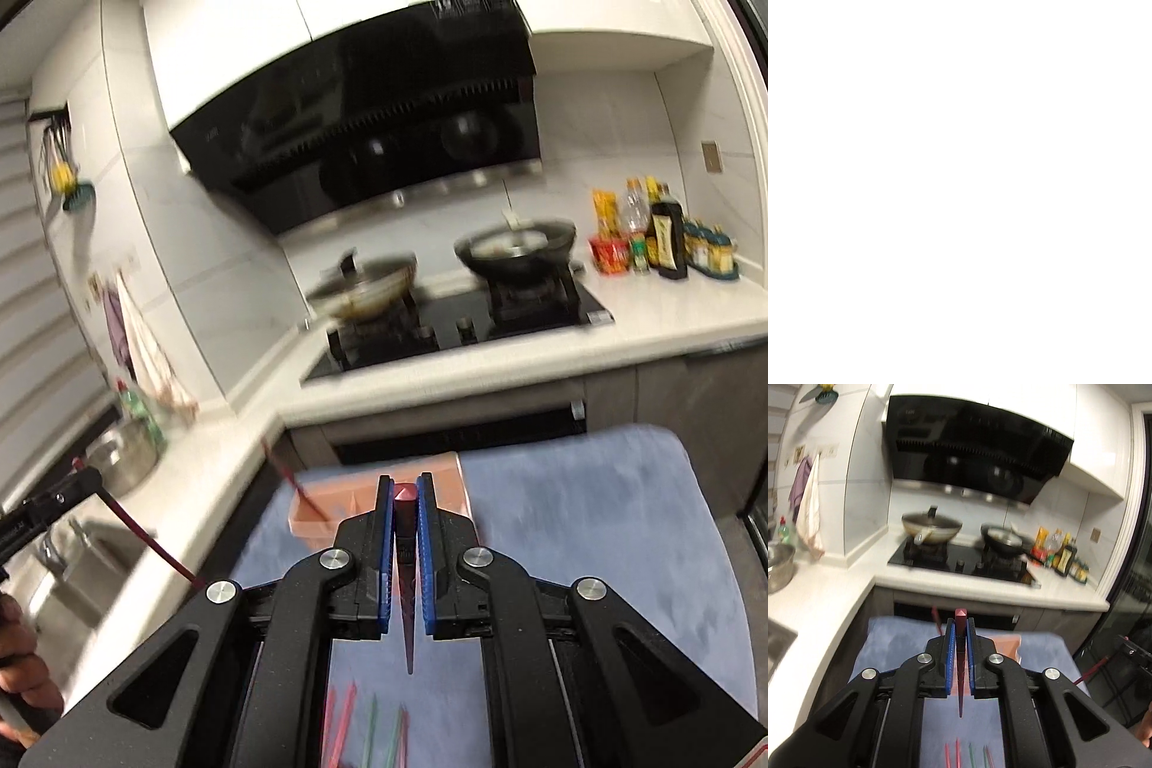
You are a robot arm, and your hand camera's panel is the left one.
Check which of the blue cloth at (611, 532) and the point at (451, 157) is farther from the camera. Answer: the point at (451, 157)
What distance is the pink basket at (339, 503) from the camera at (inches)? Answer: about 16.1 in
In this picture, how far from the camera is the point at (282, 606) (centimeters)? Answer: about 6.0 cm
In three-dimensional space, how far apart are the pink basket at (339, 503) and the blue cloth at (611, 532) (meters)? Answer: about 0.333 m
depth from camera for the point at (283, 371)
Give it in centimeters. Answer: about 106.2 cm
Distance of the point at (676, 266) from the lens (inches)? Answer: about 27.8 in
